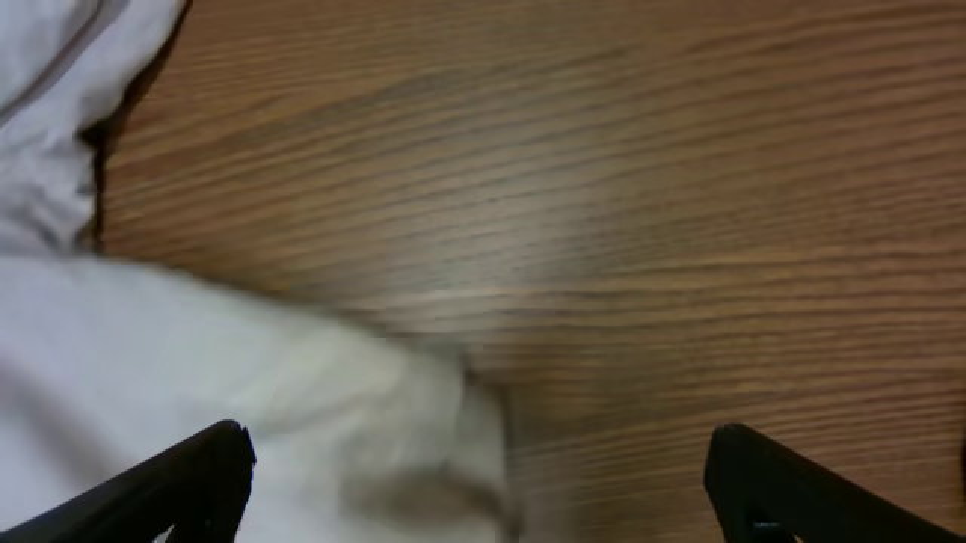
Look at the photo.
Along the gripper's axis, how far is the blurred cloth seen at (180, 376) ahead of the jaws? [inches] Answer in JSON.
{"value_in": 5.7}
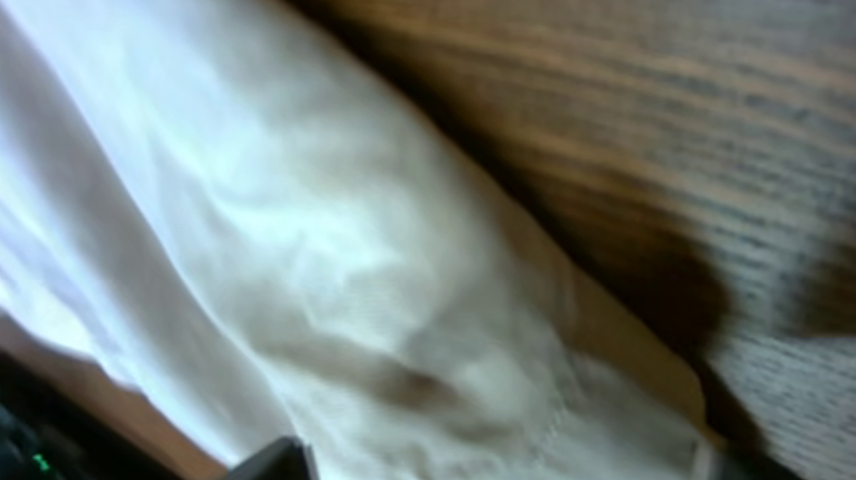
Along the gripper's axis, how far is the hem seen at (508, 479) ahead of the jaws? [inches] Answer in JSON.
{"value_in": 0.6}
